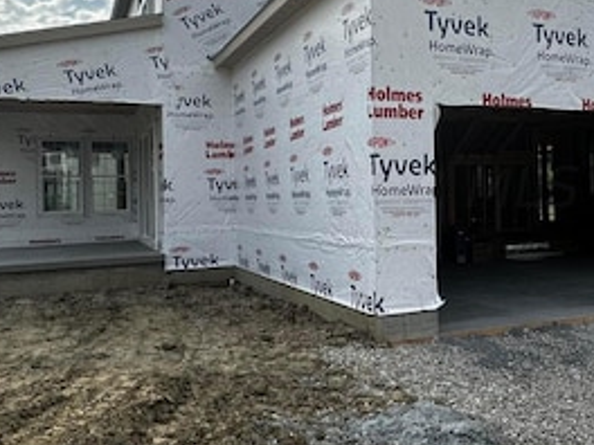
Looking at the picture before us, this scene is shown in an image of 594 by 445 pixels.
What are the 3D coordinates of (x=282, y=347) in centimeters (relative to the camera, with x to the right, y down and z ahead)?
(-11, 128, 776)

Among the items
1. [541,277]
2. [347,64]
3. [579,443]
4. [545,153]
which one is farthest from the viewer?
[545,153]

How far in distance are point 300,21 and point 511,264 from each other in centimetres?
730

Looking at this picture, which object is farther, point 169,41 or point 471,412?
point 169,41

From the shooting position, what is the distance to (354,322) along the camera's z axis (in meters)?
7.99

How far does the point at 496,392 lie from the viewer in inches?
236

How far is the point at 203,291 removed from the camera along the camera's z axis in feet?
40.8

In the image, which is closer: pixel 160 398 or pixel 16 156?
pixel 160 398

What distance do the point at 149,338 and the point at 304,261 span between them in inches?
81.2

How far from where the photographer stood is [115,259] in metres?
13.1

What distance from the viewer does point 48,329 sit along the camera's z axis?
968cm

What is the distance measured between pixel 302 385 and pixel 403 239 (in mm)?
1931

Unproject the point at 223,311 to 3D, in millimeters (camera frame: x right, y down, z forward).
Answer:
(-924, 1191, 10365)

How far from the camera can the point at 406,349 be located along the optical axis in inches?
283

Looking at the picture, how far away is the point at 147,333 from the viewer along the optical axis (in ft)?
29.7

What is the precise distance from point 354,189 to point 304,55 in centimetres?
230

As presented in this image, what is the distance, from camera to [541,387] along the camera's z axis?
242 inches

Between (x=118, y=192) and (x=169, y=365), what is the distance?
35.6 feet

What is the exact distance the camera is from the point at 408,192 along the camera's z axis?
736 centimetres

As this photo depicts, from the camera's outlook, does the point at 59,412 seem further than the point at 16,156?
No

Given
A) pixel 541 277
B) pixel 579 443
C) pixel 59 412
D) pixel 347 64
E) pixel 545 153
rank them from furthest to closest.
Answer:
pixel 545 153, pixel 541 277, pixel 347 64, pixel 59 412, pixel 579 443

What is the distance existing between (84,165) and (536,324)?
39.8 ft

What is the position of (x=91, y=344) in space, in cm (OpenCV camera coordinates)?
(-214, 130, 853)
